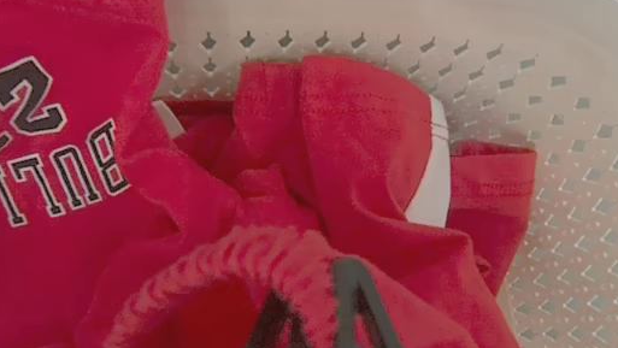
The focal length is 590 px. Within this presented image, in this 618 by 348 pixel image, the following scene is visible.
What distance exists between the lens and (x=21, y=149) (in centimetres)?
16.6

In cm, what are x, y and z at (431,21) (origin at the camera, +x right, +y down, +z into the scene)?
(4.4, -5.5, 21.1)

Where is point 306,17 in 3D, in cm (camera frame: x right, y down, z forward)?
(-0.1, -5.3, 20.3)

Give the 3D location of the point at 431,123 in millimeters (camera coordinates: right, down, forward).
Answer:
(44, -18, 209)

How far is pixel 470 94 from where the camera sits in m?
0.23

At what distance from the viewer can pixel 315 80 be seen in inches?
7.75

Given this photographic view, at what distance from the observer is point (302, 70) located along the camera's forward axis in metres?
0.20

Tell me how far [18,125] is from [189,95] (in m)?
0.06

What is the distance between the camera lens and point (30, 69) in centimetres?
15.6

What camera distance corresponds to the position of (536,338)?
0.24m

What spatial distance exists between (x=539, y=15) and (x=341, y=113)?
0.270ft

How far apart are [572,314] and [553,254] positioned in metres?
0.03

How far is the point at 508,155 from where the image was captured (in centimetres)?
23.9

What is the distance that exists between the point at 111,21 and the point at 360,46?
0.293 ft

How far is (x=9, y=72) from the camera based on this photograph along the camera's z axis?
0.15 metres

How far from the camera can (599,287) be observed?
0.717ft
